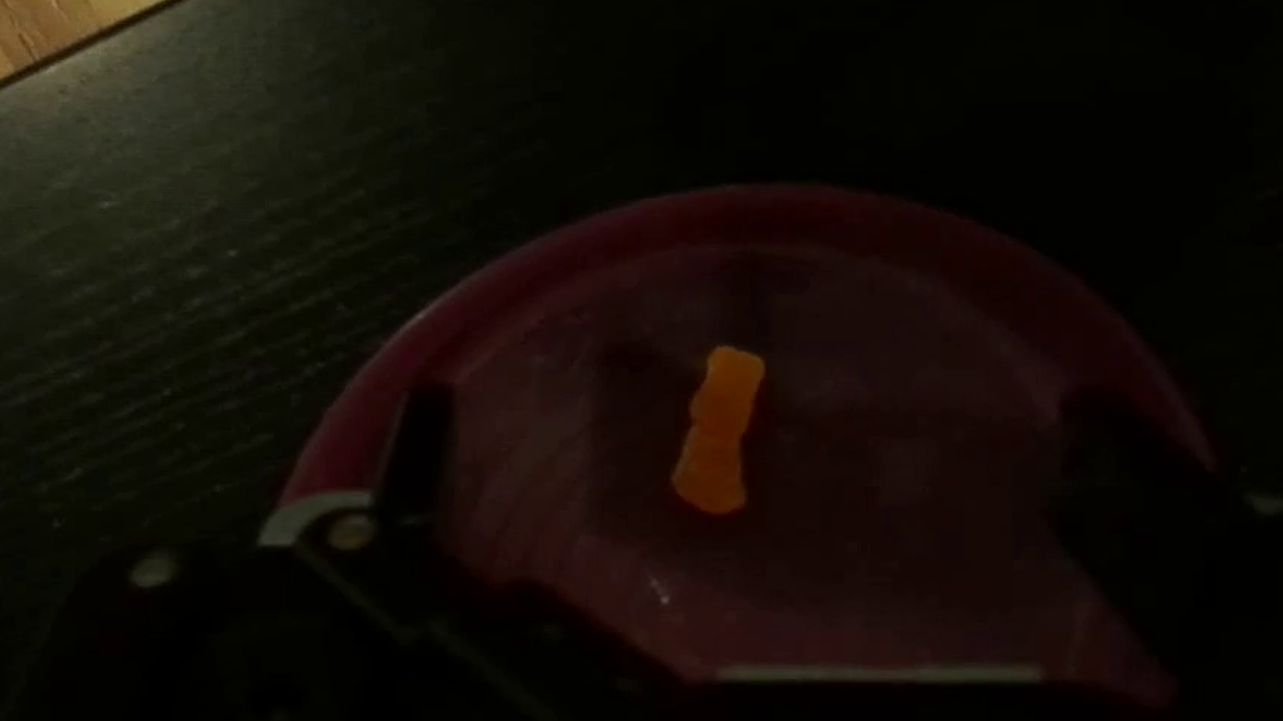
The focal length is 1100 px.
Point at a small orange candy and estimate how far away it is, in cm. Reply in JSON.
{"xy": [708, 476], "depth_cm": 21.4}
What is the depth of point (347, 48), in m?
0.201
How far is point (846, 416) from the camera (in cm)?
21.9
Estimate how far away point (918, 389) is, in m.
0.217
